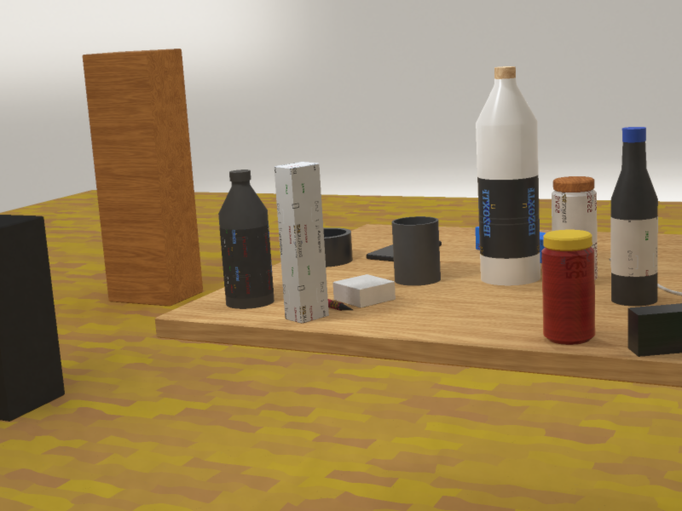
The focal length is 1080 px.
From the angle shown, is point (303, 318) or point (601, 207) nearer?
point (303, 318)

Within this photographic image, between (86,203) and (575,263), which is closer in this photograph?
(575,263)

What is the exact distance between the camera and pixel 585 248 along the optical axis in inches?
48.94

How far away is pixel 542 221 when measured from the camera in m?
5.600

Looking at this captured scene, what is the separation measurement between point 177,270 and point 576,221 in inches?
118.83

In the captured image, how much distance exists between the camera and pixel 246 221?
1492 millimetres

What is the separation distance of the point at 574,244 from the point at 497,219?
31.2 centimetres

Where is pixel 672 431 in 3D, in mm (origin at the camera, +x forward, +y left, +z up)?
(2757, -849, -451)

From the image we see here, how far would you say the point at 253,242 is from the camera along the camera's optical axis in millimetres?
1501

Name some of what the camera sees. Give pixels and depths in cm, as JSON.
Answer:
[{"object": "box", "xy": [302, 241], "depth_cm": 140.9}]

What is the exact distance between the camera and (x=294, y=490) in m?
2.544

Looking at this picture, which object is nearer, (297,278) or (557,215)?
(297,278)

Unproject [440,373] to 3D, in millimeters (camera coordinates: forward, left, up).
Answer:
(3314, -306, -364)

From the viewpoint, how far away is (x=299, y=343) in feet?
4.603

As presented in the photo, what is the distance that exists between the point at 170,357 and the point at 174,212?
0.854 meters

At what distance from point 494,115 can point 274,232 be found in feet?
13.981

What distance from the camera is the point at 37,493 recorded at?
2612 millimetres

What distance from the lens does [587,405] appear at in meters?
2.970
